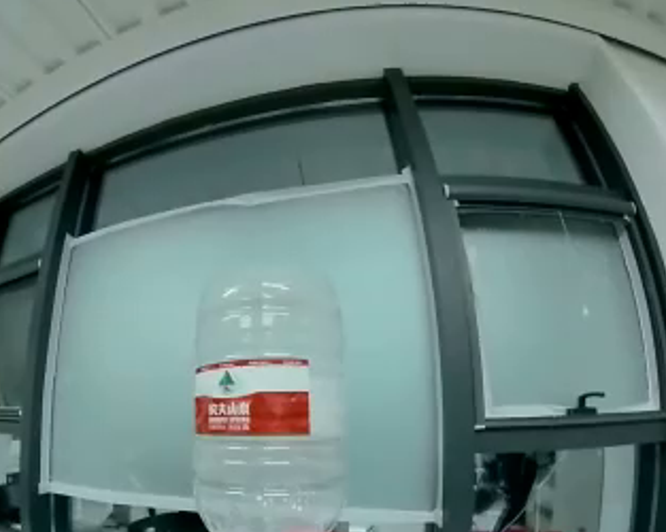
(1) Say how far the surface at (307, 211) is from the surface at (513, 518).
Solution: 153.6 cm.
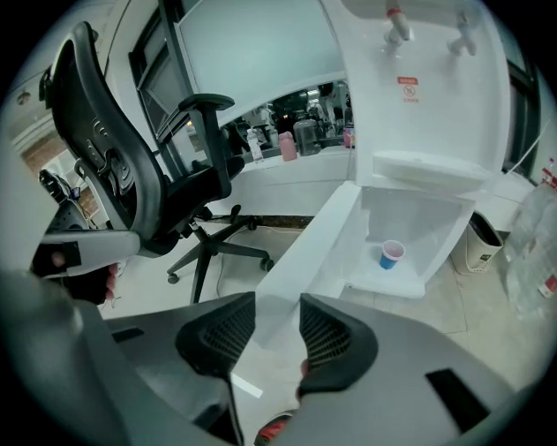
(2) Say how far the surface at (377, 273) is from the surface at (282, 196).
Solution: 53.9 cm.
